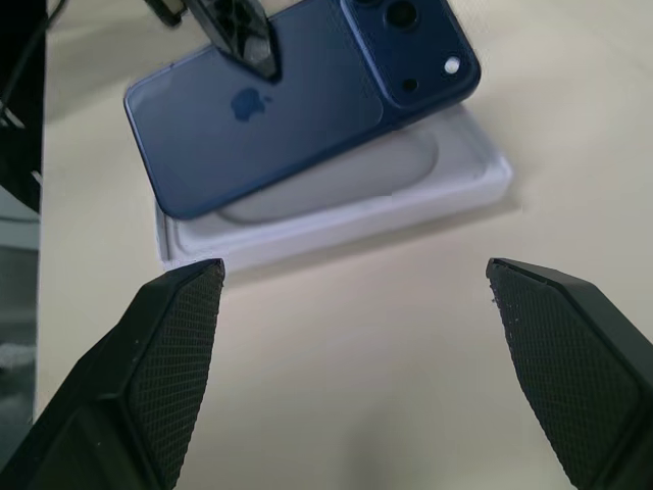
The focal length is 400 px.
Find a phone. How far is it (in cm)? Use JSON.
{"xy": [368, 65], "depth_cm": 17.7}
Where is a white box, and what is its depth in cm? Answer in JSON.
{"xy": [439, 167], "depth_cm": 22.0}
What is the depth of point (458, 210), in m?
0.207
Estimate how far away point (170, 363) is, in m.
0.067
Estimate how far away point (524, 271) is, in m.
0.085
